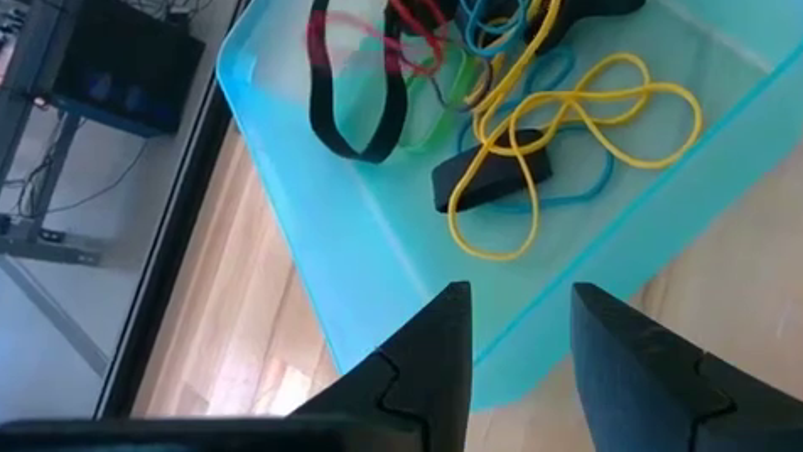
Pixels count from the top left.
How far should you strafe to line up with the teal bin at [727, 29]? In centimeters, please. right: 8.6 cm
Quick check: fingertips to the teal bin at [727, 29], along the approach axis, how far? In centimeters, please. about 12.1 cm
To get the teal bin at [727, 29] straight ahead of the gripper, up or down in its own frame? up
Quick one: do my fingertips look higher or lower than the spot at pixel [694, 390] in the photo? higher
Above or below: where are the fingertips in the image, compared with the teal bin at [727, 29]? below
